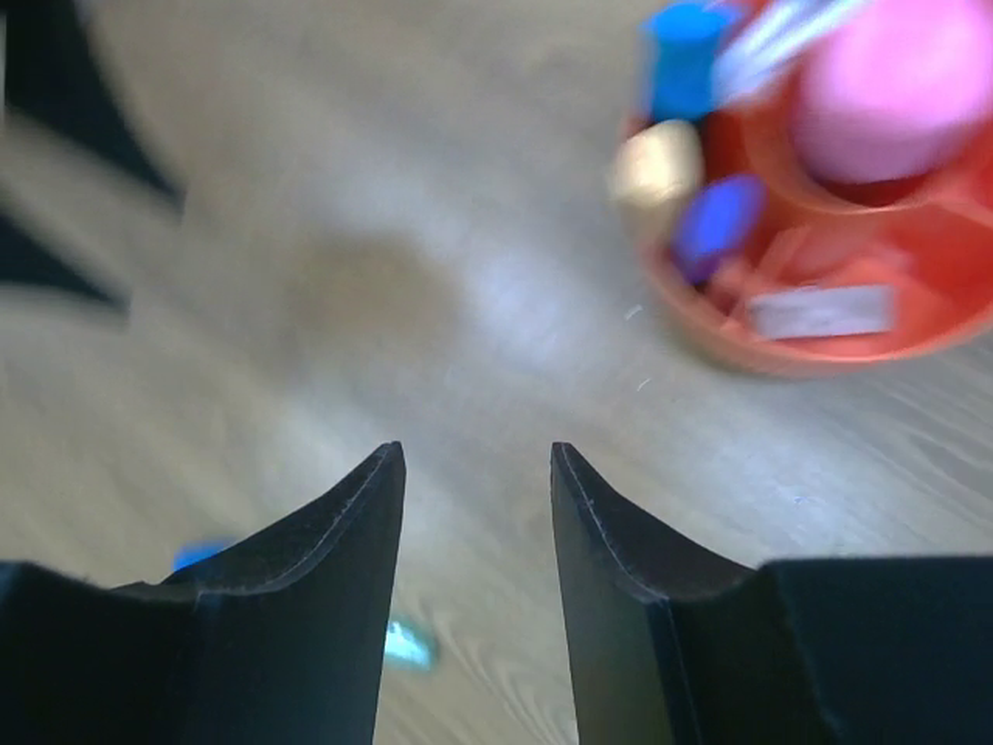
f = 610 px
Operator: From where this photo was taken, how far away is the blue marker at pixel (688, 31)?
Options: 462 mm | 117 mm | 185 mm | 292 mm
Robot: 185 mm
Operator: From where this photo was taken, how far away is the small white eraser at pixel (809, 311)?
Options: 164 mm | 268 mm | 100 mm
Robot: 268 mm
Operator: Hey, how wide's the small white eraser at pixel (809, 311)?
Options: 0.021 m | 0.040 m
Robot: 0.021 m
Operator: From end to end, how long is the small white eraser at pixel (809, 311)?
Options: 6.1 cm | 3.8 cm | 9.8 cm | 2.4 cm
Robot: 6.1 cm
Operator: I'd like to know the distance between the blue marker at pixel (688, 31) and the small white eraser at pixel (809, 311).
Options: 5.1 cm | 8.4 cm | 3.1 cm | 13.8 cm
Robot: 13.8 cm
